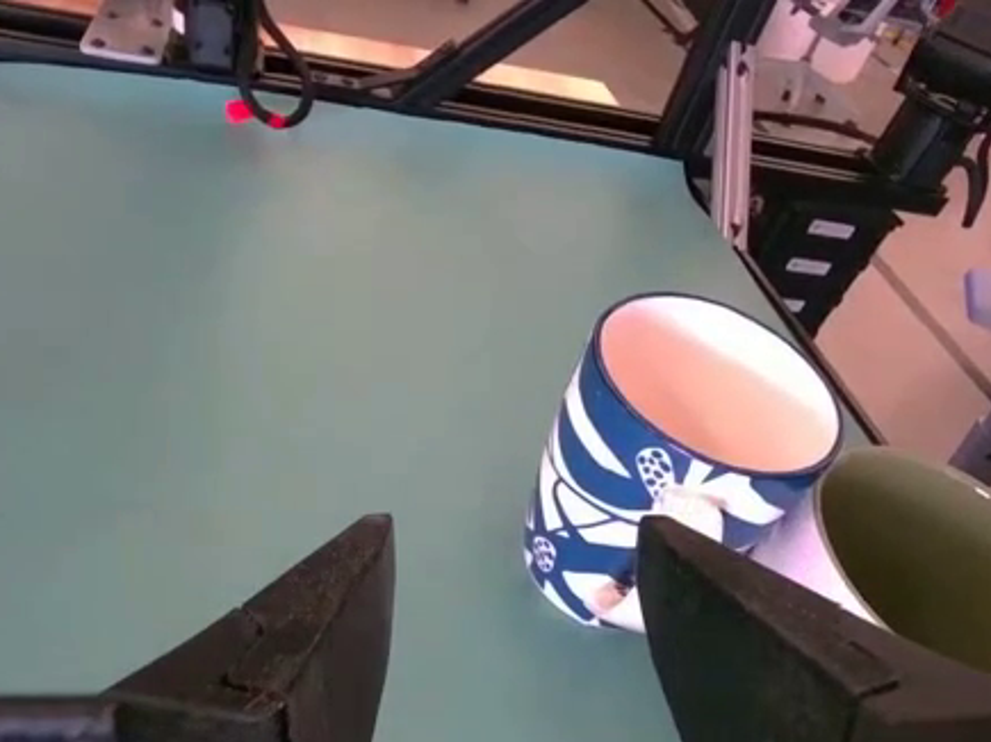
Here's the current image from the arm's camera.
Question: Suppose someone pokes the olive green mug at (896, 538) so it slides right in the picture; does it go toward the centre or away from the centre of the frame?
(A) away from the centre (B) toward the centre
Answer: A

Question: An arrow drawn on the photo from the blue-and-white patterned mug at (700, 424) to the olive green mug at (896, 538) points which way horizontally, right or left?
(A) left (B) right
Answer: B

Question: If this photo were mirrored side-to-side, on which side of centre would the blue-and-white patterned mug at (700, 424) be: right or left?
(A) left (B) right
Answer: A

